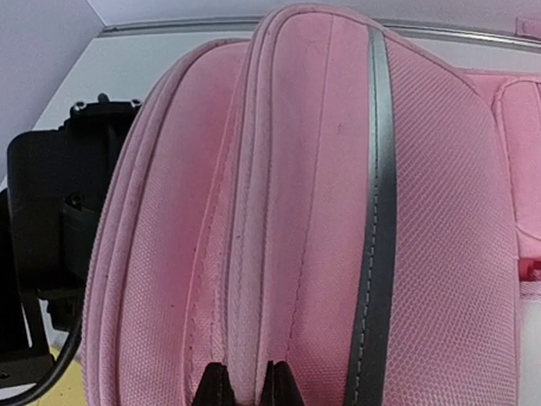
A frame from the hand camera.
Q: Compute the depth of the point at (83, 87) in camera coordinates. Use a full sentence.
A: The point at (83, 87) has a depth from the camera of 60.9 cm.
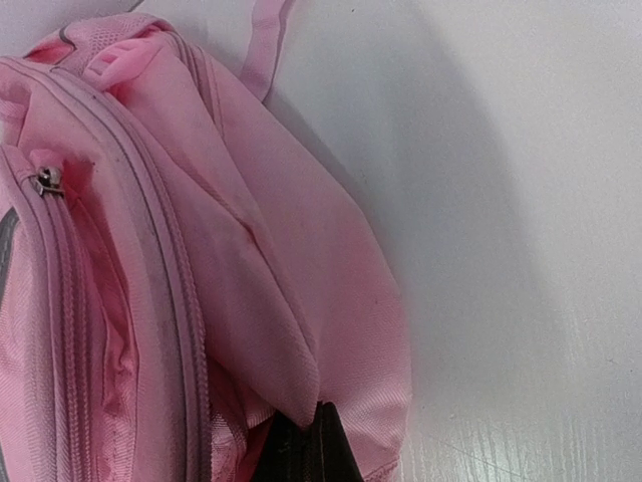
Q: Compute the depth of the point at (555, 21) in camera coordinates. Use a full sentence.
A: The point at (555, 21) has a depth from the camera of 11.2 cm.
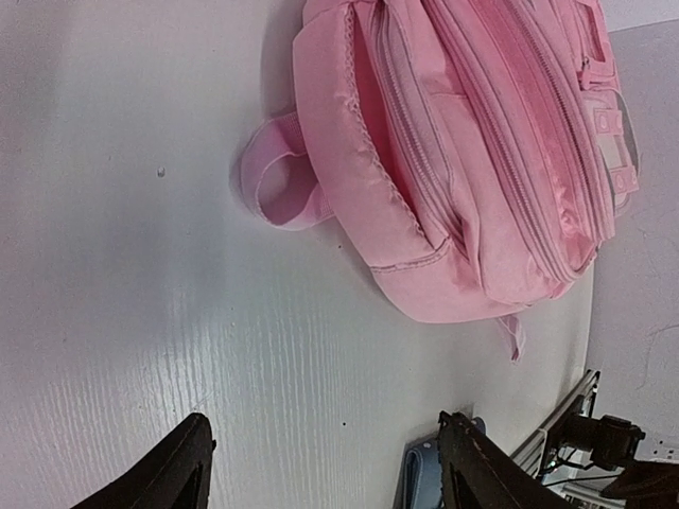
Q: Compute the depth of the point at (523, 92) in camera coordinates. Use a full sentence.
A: The point at (523, 92) has a depth from the camera of 15.9 cm.
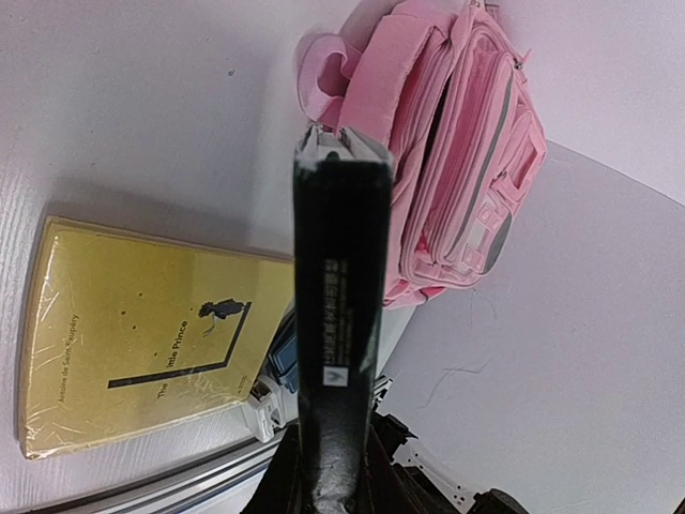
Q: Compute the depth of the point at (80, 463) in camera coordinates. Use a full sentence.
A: The point at (80, 463) has a depth from the camera of 18.8 cm.
